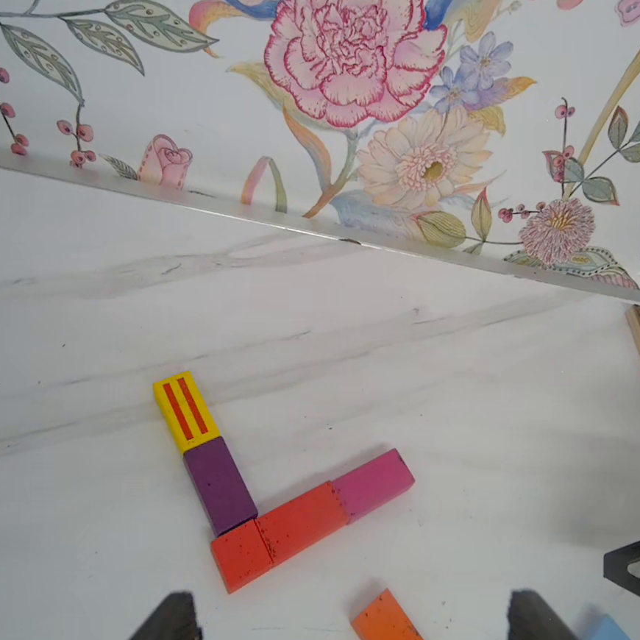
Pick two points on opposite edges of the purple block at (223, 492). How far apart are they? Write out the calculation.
Real span: about 5.7 cm
Edges: (203, 444), (237, 525)
Span in the image = sqrt((237 - 203)^2 + (525 - 444)^2) = 88 px
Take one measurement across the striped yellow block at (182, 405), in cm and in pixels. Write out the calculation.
Real span: about 5.4 cm
Edges: (170, 377), (201, 444)
Span in the image = sqrt((201 - 170)^2 + (444 - 377)^2) = 74 px
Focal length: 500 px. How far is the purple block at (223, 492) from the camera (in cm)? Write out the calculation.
Distance = focal length * real span / span in the image = 500 * 5.7 / 88 = 32.4 cm
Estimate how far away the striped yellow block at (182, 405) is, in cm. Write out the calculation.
Distance = focal length * real span / span in the image = 500 * 5.4 / 74 = 36.5 cm
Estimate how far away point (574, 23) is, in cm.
43.6
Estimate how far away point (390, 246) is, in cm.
56.3
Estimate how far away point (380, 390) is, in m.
0.430
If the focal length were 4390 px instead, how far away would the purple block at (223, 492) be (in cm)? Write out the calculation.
Distance = focal length * real span / span in the image = 4390 * 5.7 / 88 = 284.4 cm
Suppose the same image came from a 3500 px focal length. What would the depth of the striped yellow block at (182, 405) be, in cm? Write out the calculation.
Distance = focal length * real span / span in the image = 3500 * 5.4 / 74 = 255.4 cm
